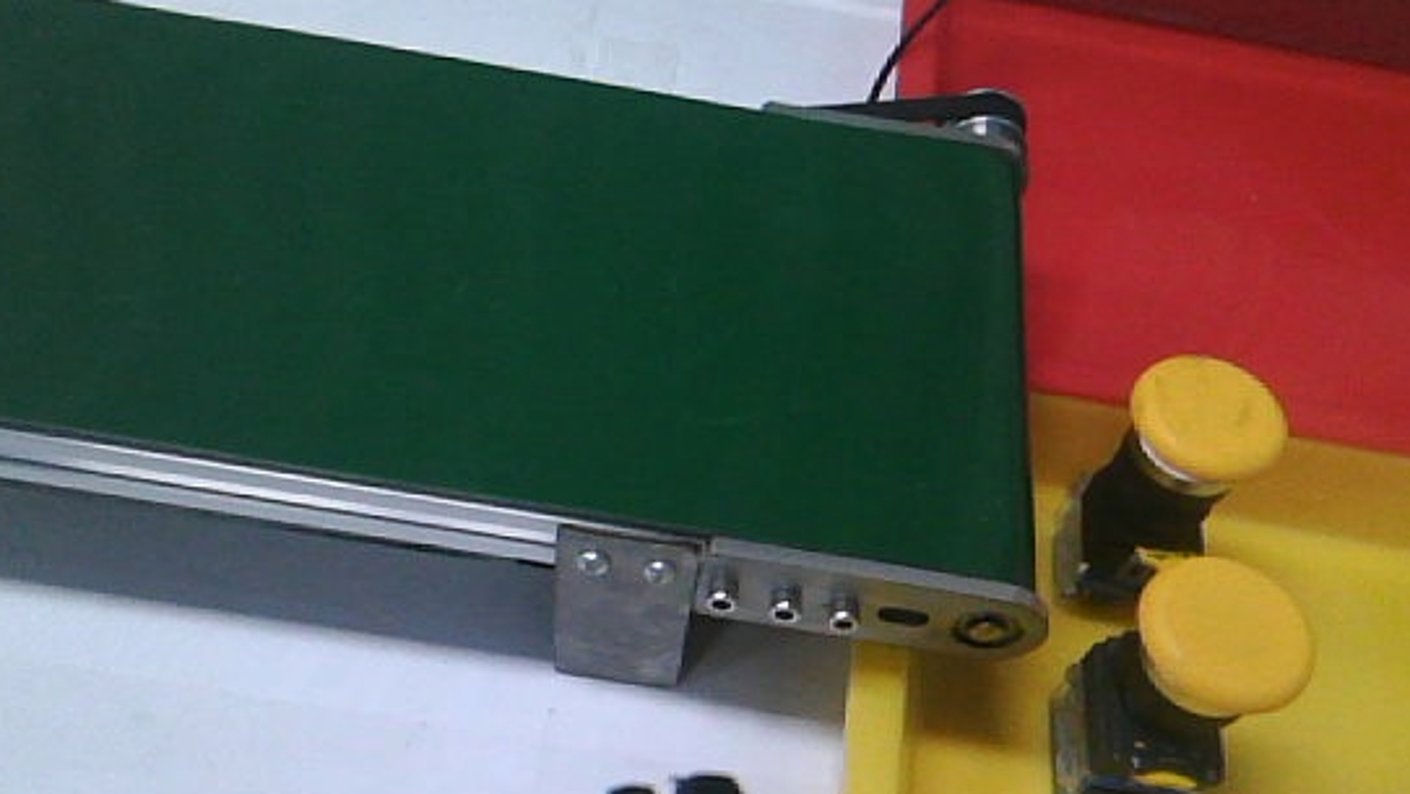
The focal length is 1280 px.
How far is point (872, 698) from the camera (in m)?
0.32
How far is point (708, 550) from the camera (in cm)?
28.9
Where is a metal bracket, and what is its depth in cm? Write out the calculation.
Position in the image: (620, 581)
Opposite edges: (555, 598), (687, 613)
Size in pixels = √((687 − 555)² + (613 − 598)²) = 133 px
Physical size ≈ 3.2 cm
Distance from the camera = focal length × physical size / size in pixels = 1280 × 3.2 / 133 = 30.8 cm
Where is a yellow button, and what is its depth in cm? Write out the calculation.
Position in the image: (1229, 641)
Opposite edges: (1145, 650), (1304, 620)
Size in pixels = √((1304 − 1145)² + (650 − 620)²) = 162 px
Physical size ≈ 3.6 cm
Distance from the camera = focal length × physical size / size in pixels = 1280 × 3.6 / 162 = 28.4 cm
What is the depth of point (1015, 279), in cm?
34.4
